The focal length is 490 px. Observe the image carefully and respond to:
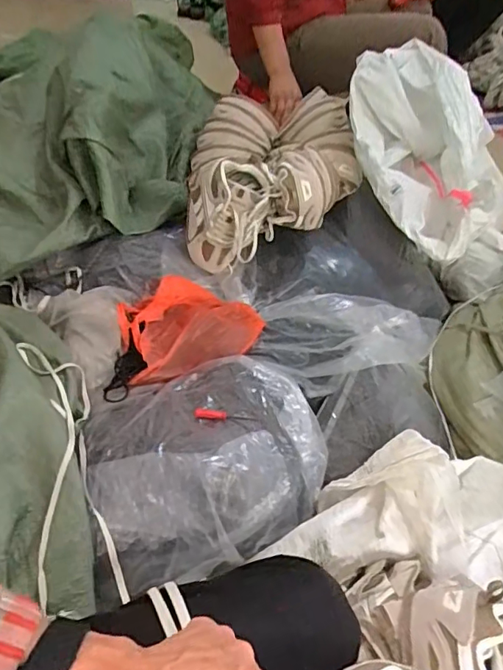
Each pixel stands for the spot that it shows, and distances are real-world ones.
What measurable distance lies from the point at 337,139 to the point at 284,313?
1.500 feet

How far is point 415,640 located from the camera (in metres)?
0.435

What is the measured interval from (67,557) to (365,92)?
1.059 m

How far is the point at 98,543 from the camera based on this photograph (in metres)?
0.632

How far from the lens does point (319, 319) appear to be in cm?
101.0

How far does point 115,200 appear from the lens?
1.059 metres

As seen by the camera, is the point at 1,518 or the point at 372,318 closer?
the point at 1,518

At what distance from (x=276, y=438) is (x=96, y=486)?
26.7 centimetres

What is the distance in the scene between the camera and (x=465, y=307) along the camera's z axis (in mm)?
1094

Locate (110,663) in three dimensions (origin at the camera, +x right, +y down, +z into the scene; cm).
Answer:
(-8.1, 19.0, 28.5)

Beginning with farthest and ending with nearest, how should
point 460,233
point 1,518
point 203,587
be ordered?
1. point 460,233
2. point 1,518
3. point 203,587

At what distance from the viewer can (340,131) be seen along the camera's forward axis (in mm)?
1147

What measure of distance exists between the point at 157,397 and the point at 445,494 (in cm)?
46.5

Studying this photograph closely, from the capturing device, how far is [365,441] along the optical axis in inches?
33.14

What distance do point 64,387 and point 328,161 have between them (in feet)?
2.398

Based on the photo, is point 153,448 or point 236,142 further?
point 236,142

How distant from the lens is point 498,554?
0.713 metres

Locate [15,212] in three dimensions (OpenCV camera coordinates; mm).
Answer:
(-494, -257, 1035)

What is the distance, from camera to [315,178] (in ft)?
3.117

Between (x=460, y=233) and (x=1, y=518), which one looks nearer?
(x=1, y=518)

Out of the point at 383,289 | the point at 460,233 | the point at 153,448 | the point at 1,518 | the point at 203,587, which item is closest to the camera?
the point at 203,587

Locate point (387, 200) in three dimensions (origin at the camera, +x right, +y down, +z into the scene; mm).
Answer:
(285, -281, 1029)

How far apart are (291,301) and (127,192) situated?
0.424 metres
